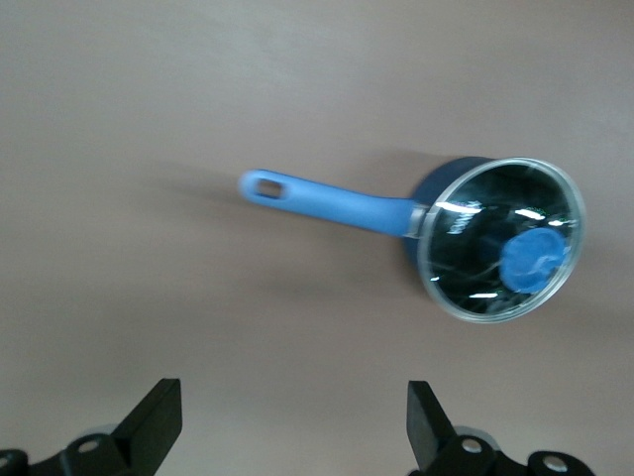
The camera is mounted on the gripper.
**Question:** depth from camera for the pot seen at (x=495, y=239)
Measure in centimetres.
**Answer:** 35.7 cm

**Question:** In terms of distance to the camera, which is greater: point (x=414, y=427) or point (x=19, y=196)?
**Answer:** Point (x=19, y=196)

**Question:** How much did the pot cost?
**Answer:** The photo can't show what the pot cost.

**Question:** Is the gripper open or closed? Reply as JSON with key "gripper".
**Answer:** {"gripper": "open"}

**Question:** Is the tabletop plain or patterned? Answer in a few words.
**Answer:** Plain, no pattern

